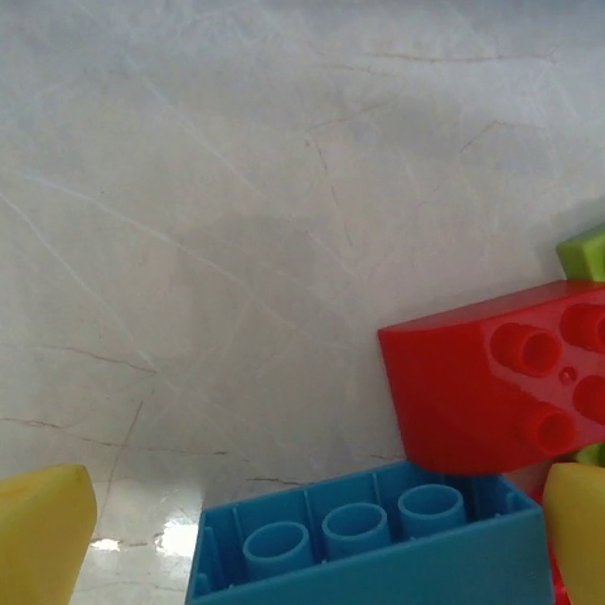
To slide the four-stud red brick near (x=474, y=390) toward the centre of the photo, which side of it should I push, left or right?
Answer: right
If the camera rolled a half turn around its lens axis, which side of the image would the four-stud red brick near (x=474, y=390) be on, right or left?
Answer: left
